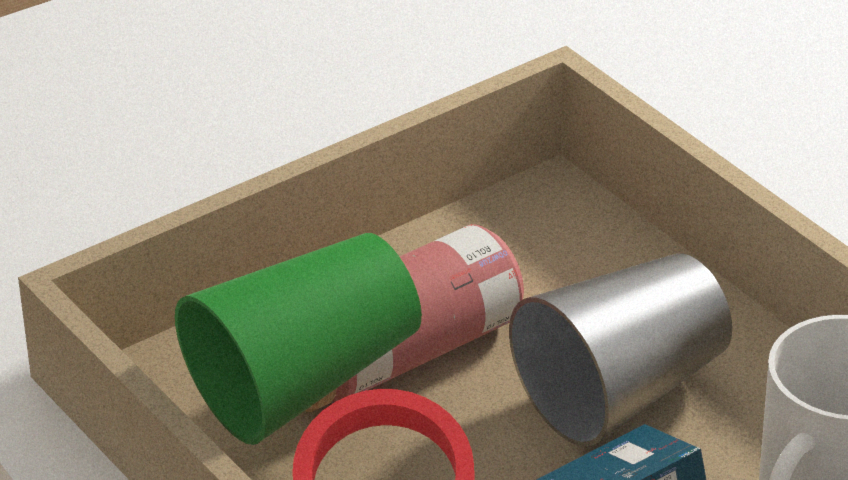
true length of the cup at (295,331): 0.13 m.
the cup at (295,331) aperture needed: 0.08 m.
